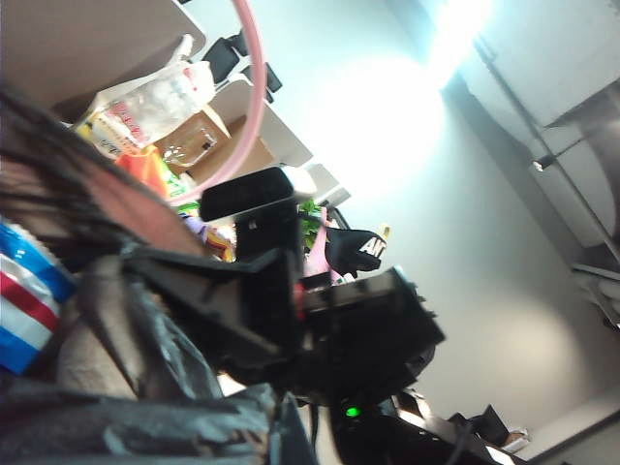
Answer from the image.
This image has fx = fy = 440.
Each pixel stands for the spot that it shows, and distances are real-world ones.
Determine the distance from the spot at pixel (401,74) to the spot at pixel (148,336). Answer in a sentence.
A string stretched from the spot at pixel (401,74) to the spot at pixel (148,336) would measure 5.17 metres.
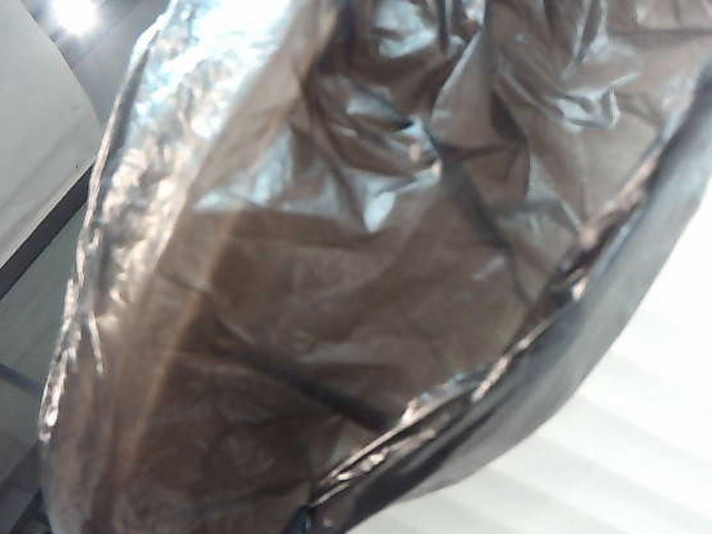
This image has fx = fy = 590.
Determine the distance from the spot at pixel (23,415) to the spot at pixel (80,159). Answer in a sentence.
A string stretched from the spot at pixel (23,415) to the spot at pixel (80,159) would measure 1.34 metres.
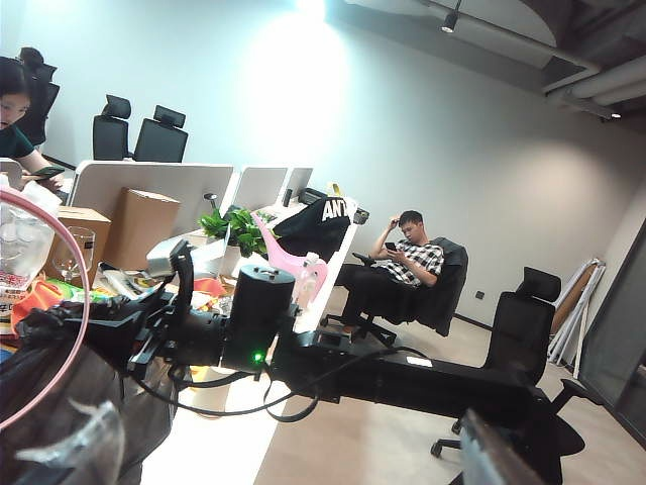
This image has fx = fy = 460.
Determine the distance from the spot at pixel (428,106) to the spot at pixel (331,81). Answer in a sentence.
A string stretched from the spot at pixel (428,106) to the spot at pixel (331,81) would measure 1.07 metres.
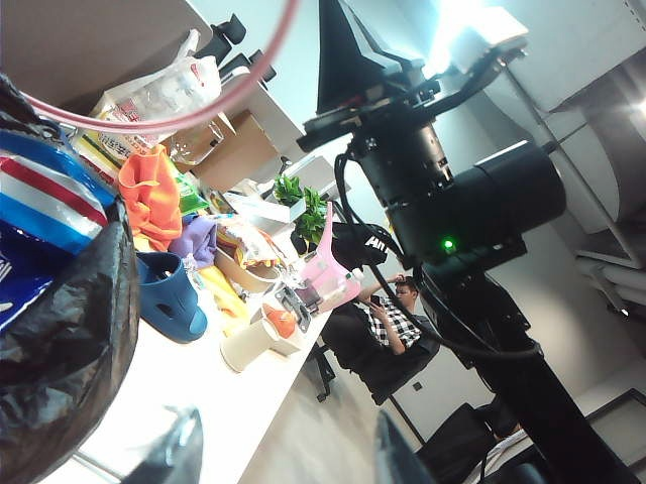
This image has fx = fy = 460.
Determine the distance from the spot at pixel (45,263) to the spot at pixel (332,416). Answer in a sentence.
A string stretched from the spot at pixel (45,263) to the spot at pixel (332,416) would measure 3.43 metres.
